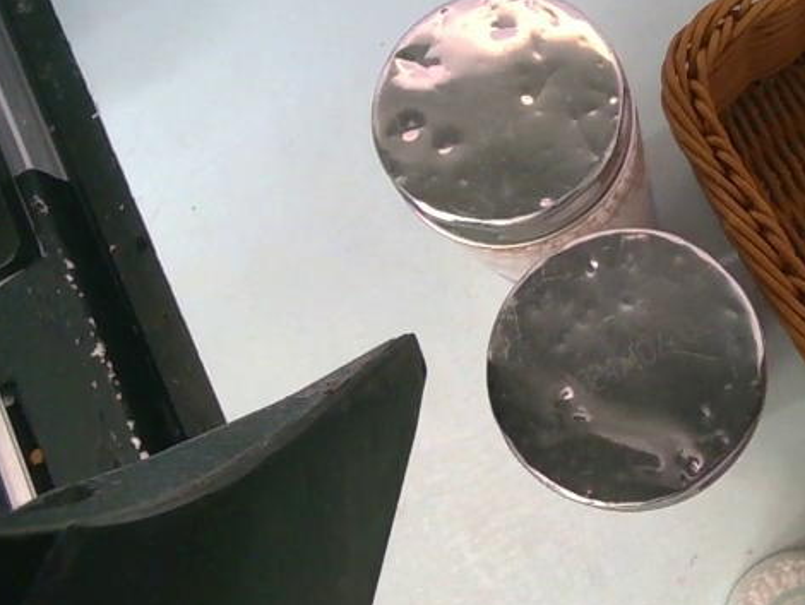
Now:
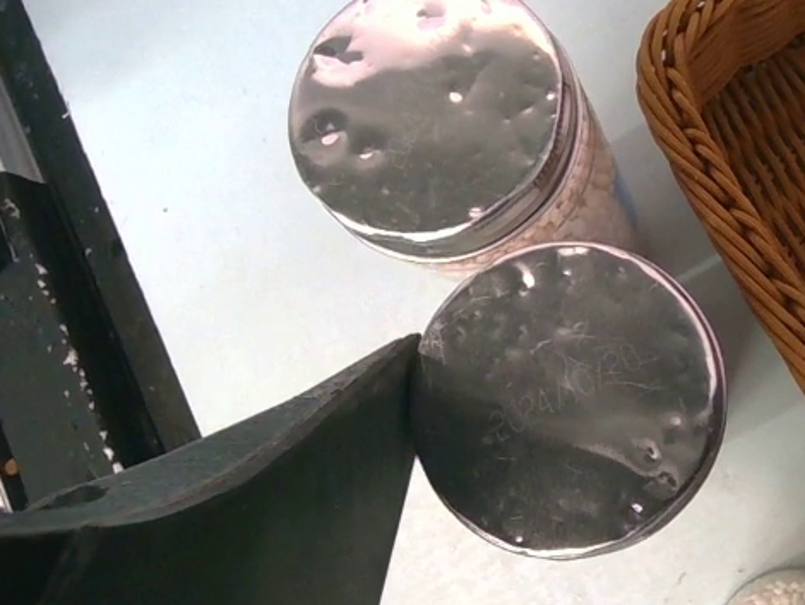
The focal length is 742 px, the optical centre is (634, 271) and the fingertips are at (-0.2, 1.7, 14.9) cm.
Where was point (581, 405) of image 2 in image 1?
[643, 373]
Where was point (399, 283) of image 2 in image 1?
[426, 276]
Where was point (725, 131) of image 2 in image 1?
[736, 140]
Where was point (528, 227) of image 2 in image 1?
[588, 216]
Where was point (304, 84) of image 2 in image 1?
[386, 86]
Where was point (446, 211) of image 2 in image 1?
[519, 201]
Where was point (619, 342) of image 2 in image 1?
[678, 317]
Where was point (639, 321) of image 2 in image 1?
[695, 299]
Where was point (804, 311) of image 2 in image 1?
out of view
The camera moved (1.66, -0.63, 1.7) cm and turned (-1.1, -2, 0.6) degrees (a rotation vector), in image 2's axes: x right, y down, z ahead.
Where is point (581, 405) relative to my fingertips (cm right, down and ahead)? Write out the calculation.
Same point in image 1: (643, 373)
Lens distortion: small
Corrected for the turn = (643, 373) rotated by (1.1, 2, -0.6) degrees = (670, 358)
Parallax in x = 670 - 581 = 89 px
Pixels from centre = 670 - 634 = 36 px
Depth = (focal length × move right - pixels from centre × move ahead) / parallax = (742 × 1.66 - 36 × 1.7) / 89 = (1231.72 - 61.2) / 89 = 1170.52 / 89 = 13.2 cm
Right of the camera = (x - centre x) × depth / focal length = (581 - 634) × 13.2 / 742 = -0.9 cm
Down from the camera = (y - centre y) × depth / focal length = (405 - 271) × 13.2 / 742 = 2.4 cm
From the fingertips = (right, down, depth) - fingertips = (-0.9, 2.4, 13.2) - (-0.2, 1.7, 14.9) = (-0.7, 0.7, -1.7) cm
Would closing now pinch that exact spot? maybe
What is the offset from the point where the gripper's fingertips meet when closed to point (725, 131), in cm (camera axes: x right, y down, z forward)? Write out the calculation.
Same point in image 1: (736, 140)
Lens distortion: small
Corrected for the turn = (736, 140) rotated by (1.1, 2, -0.6) degrees = (761, 123)
Parallax in x = 761 - 725 = 36 px
Pixels from centre = 761 - 634 = 127 px
Depth = (focal length × move right - pixels from centre × move ahead) / parallax = (742 × 1.66 - 127 × 1.7) / 36 = (1231.72 - 215.9) / 36 = 1015.82 / 36 = 28.2 cm
Right of the camera = (x - centre x) × depth / focal length = (725 - 634) × 28.2 / 742 = 3.5 cm
Down from the camera = (y - centre y) × depth / focal length = (131 - 271) × 28.2 / 742 = -5.3 cm
From the fingertips = (right, down, depth) - fingertips = (3.5, -5.3, 28.2) - (-0.2, 1.7, 14.9) = (3.7, -7.0, 13.3) cm
Would closing now pinch that exact spot? no
